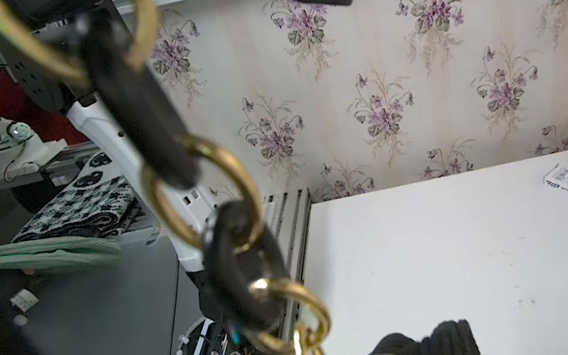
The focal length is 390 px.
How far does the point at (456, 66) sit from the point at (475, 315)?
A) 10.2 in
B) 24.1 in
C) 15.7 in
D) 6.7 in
C)
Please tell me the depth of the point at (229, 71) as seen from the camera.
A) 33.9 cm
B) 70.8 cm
B)
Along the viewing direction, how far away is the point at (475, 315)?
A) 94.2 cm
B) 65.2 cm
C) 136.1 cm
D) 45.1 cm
D)
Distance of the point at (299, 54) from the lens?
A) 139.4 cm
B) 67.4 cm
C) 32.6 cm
B)
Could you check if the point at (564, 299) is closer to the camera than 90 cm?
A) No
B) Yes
B)
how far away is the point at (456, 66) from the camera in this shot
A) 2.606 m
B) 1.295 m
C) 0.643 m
C)
